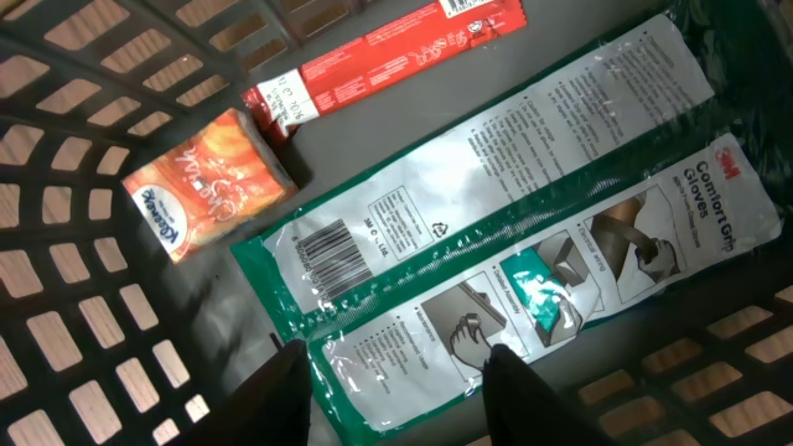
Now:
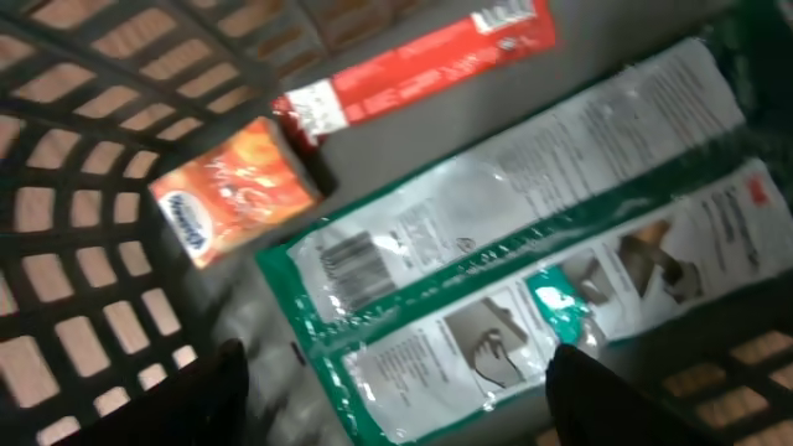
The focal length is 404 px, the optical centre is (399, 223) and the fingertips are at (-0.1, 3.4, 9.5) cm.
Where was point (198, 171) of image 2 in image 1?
[170, 165]
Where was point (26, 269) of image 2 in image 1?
out of view
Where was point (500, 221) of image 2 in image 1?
[474, 205]
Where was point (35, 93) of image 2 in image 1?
out of view
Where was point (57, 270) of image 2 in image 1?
[29, 266]
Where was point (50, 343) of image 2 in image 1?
[19, 339]
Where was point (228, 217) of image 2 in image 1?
[201, 210]
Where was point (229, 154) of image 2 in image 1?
[200, 146]
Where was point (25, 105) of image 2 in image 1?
out of view
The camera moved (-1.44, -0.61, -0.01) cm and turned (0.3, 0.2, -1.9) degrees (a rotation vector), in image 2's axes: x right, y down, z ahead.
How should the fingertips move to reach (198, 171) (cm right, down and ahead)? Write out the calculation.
In image 1: (170, 165)
Lens distortion: small
Without the rotation = (170, 165) rotated by (-0.3, -0.2, 1.9) degrees = (170, 159)
Shift in x = 170 - 198 = -28 px
Pixels from centre = 170 - 399 = -229 px
Depth = (focal length * move right - pixels from centre * move ahead) / shift = (404 * (-1.44) - (-229) * (-0.01)) / (-28) = (-581.76 - 2.29) / (-28) = -584.05 / (-28) = 20.9 cm
Right of the camera = (x - centre x) * depth / focal length = (198 - 399) * 20.9 / 404 = -10.4 cm
Down from the camera = (y - centre y) * depth / focal length = (171 - 223) * 20.9 / 404 = -2.7 cm
From the fingertips = (right, down, depth) - fingertips = (-10.4, -2.7, 20.9) - (-0.1, 3.4, 9.5) = (-10.3, -6.1, 11.4) cm
Between the fingers? no
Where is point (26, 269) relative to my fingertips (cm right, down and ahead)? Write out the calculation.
In image 1: out of view, so can't triangulate
Depth ≈ 16.2 cm
Right of the camera ≈ -15.2 cm
Down from the camera ≈ 1.9 cm
From the fingertips = (right, down, depth) - fingertips = (-15.2, 1.9, 16.2) - (-0.1, 3.4, 9.5) = (-15.1, -1.5, 6.7) cm
Between the fingers? no
